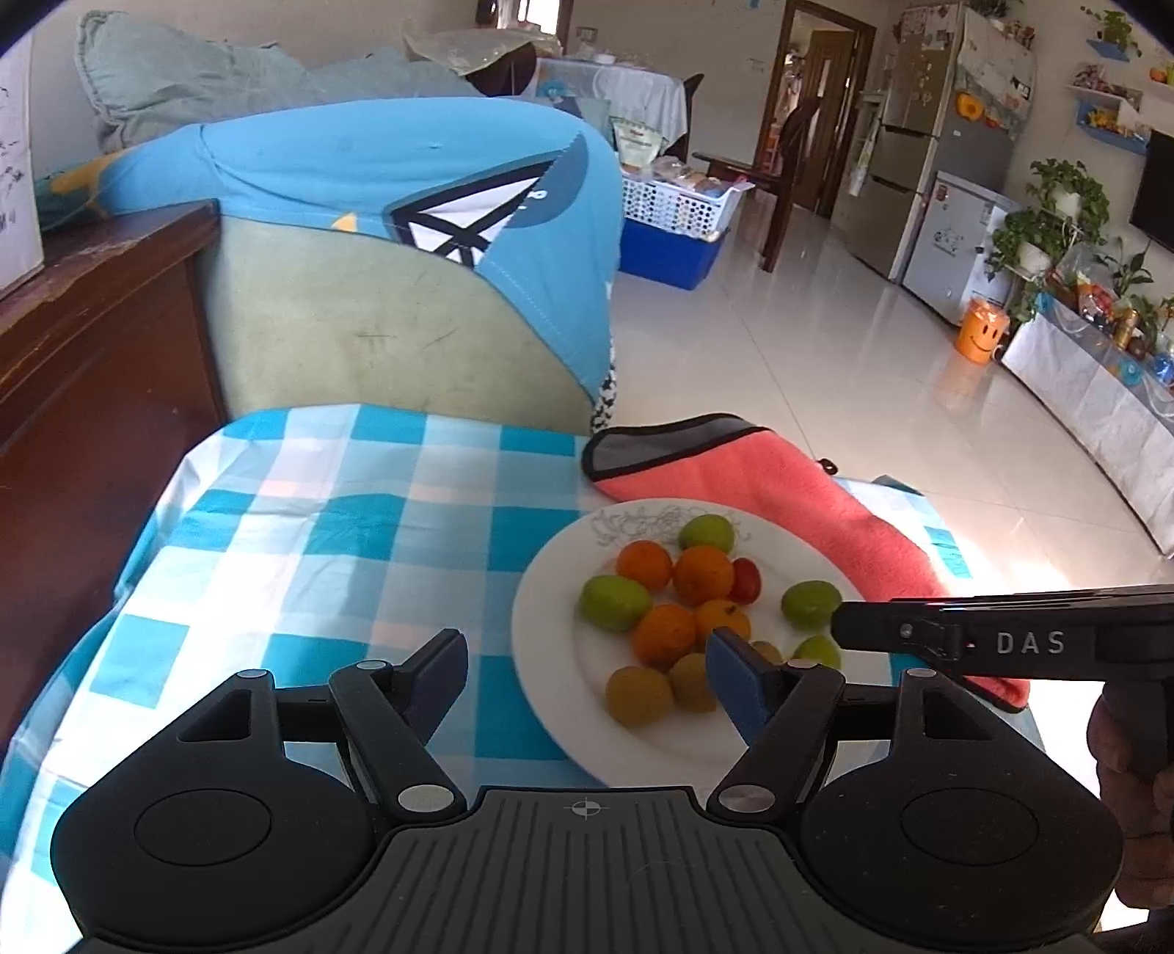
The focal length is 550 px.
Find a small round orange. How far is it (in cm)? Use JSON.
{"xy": [642, 561], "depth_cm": 28.5}
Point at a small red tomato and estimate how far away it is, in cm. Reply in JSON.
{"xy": [748, 581], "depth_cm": 29.1}
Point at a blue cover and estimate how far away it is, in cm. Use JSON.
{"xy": [503, 187], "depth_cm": 30.0}
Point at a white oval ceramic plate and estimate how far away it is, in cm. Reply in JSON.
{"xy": [564, 660], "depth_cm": 25.4}
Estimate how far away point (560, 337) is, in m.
0.371
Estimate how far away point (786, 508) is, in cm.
35.2
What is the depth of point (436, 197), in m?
0.299
